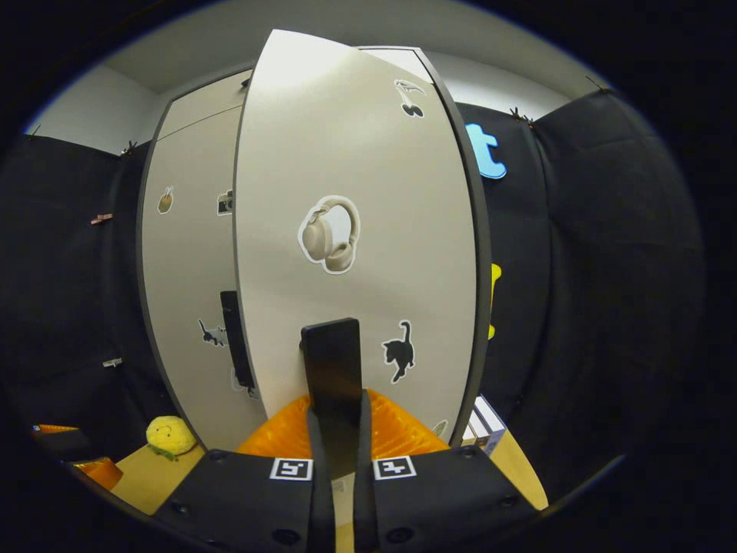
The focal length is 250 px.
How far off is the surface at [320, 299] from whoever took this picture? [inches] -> About 4.8 inches.
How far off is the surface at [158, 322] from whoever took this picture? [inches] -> About 9.9 inches.
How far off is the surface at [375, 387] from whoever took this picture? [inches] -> About 5.8 inches.
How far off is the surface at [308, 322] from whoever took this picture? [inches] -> About 4.6 inches.
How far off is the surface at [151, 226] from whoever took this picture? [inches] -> About 9.4 inches.
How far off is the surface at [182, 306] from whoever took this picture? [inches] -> About 10.1 inches.
